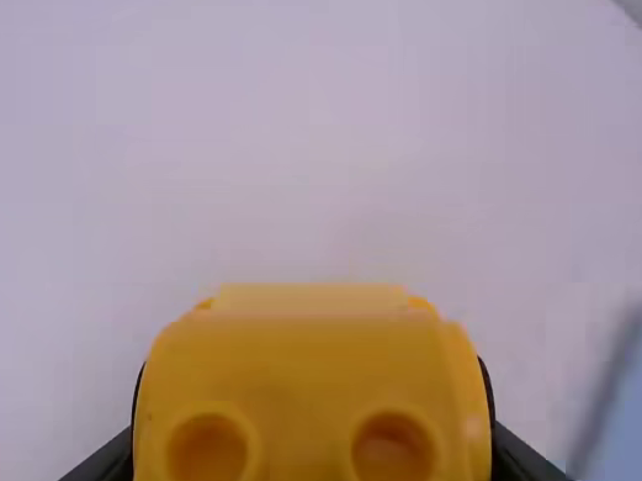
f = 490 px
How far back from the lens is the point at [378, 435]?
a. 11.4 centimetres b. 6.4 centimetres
b. 6.4 centimetres
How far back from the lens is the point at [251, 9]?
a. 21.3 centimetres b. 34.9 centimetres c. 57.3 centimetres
a. 21.3 centimetres
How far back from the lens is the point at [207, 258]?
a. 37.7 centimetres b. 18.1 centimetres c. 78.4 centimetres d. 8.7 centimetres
b. 18.1 centimetres
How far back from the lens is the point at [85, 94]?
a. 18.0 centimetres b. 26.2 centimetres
a. 18.0 centimetres
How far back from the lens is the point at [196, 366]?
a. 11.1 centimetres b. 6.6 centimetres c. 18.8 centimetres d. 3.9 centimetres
b. 6.6 centimetres
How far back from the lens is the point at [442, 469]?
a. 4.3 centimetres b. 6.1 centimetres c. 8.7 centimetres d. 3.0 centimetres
b. 6.1 centimetres
